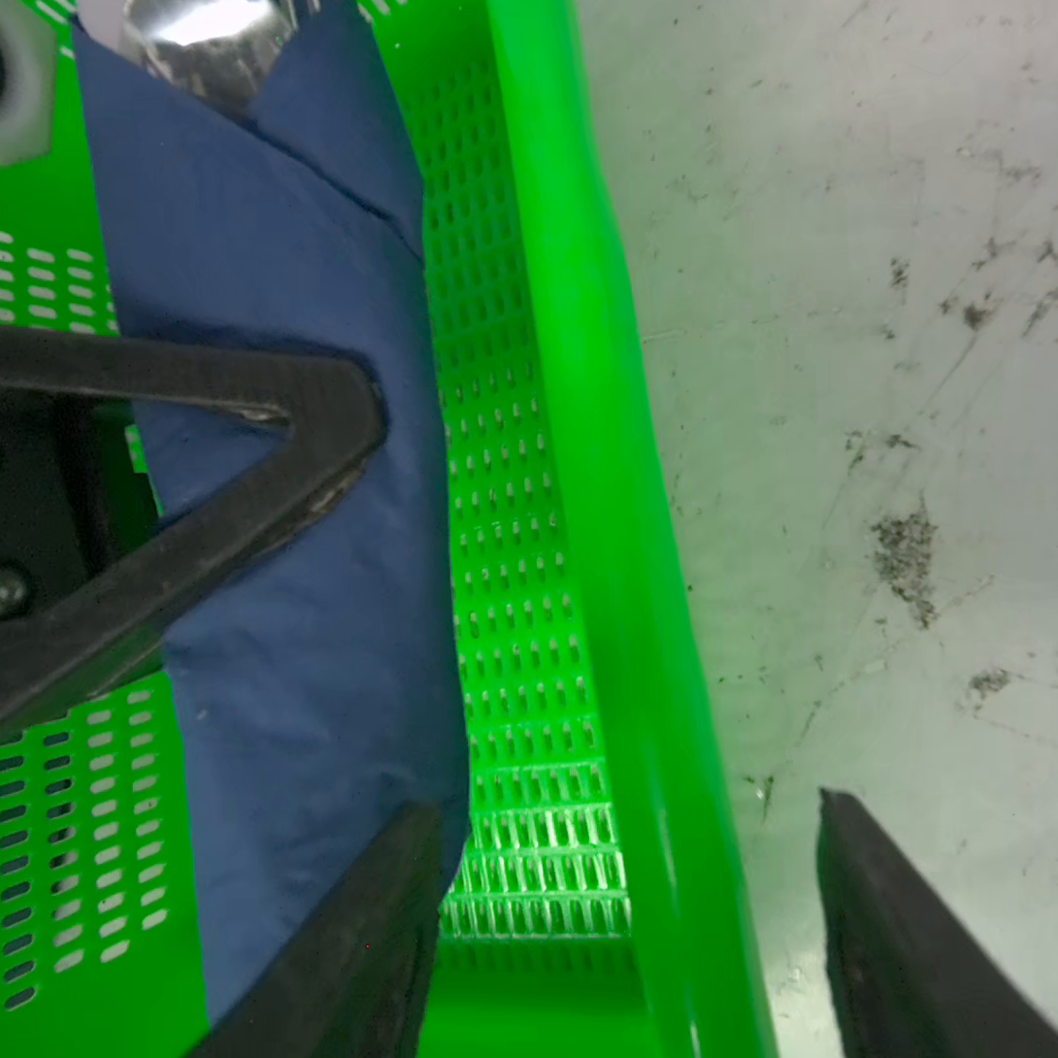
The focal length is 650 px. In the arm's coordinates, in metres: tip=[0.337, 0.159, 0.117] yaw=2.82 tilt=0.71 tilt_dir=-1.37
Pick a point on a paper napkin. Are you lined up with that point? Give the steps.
Paper napkin: at (303, 600)
Where the gripper would land if lowered vertically: (618, 823)
Offset right in the image: about -0.052 m
Offset up in the image: about 0.030 m
Image right, in the arm's axes = (cos(yaw), sin(yaw)) = (cos(2.82), sin(2.82)) = (-0.949, 0.316)
Image up, in the arm's axes = (-sin(yaw), cos(yaw)) = (-0.316, -0.949)
Move = offset right * image right + offset up * image up = -0.052 * (-0.949, 0.316) + 0.030 * (-0.316, -0.949) = (0.040, -0.045) m
New position = tip + move = (0.337, 0.159) + (0.040, -0.045) = (0.377, 0.114) m
Distance to move = sqrt(0.040^2 + (-0.045)^2) = 0.060 m
Lined up (within 0.02 m)? 0.060 >= 0.02, so no
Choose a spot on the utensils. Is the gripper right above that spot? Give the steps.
Utensils: at (204, 25)
Where the gripper would land if lowered vertically: (618, 823)
Offset right in the image: about -0.073 m
Offset up in the image: about 0.128 m
Image right, in the arm's axes = (cos(yaw), sin(yaw)) = (cos(2.82), sin(2.82)) = (-0.949, 0.316)
Image up, in the arm's axes = (-sin(yaw), cos(yaw)) = (-0.316, -0.949)
Move = offset right * image right + offset up * image up = -0.073 * (-0.949, 0.316) + 0.128 * (-0.316, -0.949) = (0.029, -0.145) m
New position = tip + move = (0.337, 0.159) + (0.029, -0.145) = (0.366, 0.014) m
Distance to move = sqrt(0.029^2 + (-0.145)^2) = 0.148 m
Lined up (within 0.02 m)? 0.148 >= 0.02, so no
